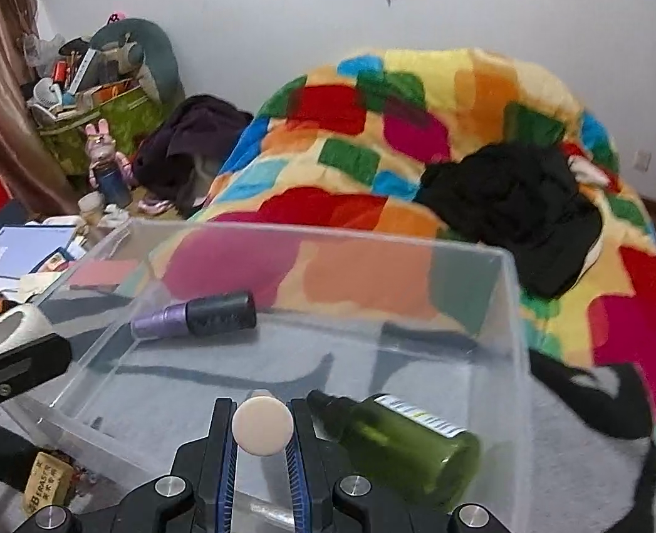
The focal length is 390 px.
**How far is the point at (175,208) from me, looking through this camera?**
approximately 37.2 inches

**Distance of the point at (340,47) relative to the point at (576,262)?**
approximately 53.4 inches

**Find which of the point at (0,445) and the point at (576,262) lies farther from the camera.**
the point at (576,262)

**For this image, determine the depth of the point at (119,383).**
approximately 8.8 inches

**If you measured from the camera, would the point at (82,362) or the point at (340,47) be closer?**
the point at (82,362)

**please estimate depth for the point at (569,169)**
approximately 22.7 inches

